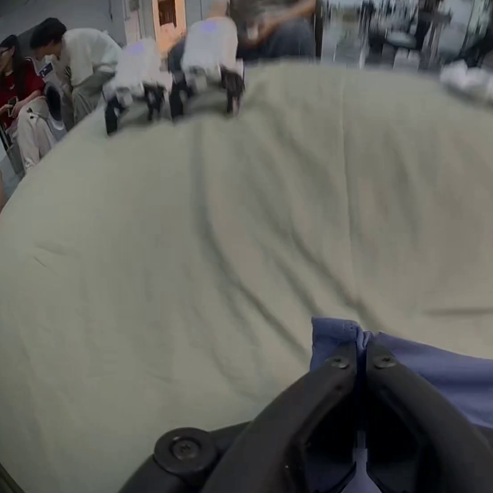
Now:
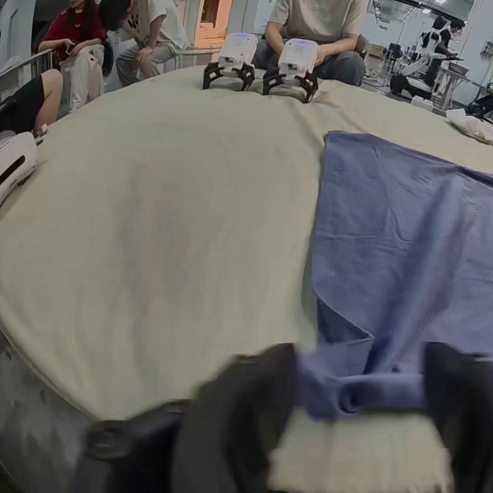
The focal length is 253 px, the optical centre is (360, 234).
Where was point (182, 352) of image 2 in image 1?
out of view
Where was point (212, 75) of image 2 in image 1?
[116, 112]
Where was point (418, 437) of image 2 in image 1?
out of view
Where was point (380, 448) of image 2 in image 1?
out of view
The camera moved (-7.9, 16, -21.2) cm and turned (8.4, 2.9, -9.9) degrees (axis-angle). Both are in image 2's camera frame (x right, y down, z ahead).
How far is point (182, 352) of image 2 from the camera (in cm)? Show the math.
In image 1: out of view, so can't triangulate
Depth by eye ~ 13.9 cm
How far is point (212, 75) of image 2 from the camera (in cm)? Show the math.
In image 1: (116, 112)
Lens distortion: too large to triangulate
Depth by eye ~ 60.4 cm
